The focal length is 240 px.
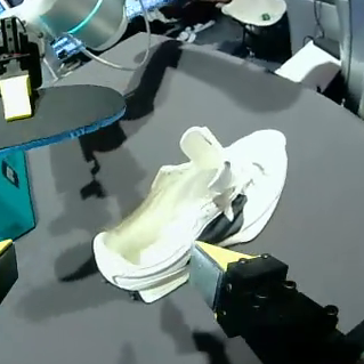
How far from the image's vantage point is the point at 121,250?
237 millimetres

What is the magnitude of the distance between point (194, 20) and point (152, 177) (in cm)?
294.3

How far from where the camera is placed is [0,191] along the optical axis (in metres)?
0.330

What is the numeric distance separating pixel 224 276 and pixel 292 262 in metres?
0.245

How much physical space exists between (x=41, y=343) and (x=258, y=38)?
8.215ft

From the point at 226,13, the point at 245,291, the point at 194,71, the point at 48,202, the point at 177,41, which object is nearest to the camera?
the point at 245,291

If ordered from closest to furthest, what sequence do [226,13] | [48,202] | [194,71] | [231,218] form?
[231,218] < [48,202] < [194,71] < [226,13]

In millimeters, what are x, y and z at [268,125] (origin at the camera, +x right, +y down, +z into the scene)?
(164, -98, 417)

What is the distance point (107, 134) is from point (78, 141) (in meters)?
0.079

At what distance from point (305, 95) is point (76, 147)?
0.520 metres

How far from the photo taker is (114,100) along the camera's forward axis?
0.596 ft

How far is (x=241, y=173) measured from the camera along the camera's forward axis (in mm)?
268

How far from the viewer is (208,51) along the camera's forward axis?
24.41 inches

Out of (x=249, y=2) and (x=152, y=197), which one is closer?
(x=152, y=197)

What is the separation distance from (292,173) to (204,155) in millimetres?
182

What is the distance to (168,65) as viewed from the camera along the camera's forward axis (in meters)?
0.629

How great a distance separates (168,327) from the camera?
10.43 inches

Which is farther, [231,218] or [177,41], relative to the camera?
[177,41]

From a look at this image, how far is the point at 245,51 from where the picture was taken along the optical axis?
1.895 metres

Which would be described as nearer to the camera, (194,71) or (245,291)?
(245,291)

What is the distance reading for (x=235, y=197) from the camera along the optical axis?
0.251 metres

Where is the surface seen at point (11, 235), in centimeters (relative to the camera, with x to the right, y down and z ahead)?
(-31.8, 11.4, 37.4)

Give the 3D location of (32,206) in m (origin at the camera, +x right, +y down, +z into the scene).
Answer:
(-0.306, 0.057, 0.433)
